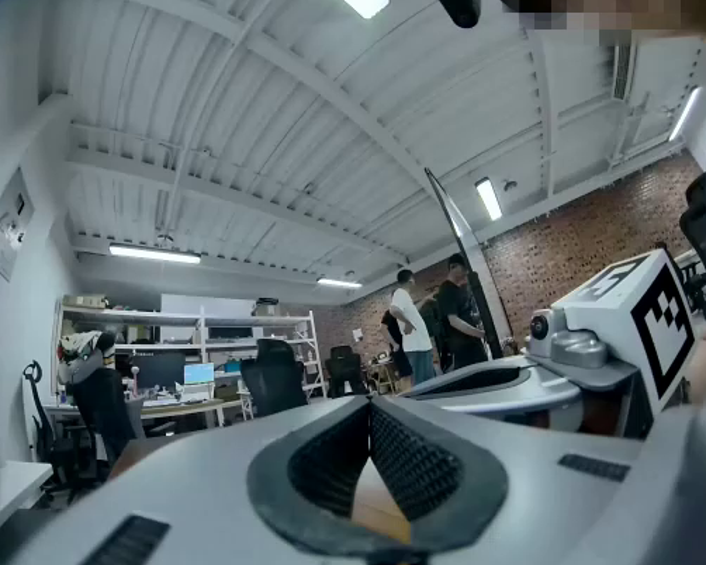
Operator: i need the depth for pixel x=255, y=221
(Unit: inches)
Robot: 113 in
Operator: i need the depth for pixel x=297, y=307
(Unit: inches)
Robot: 201 in
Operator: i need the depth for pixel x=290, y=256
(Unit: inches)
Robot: 158 in
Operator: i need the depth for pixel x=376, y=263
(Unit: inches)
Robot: 197 in
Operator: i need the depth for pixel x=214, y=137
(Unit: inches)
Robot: 64 in
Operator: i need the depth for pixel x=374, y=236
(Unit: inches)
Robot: 157 in
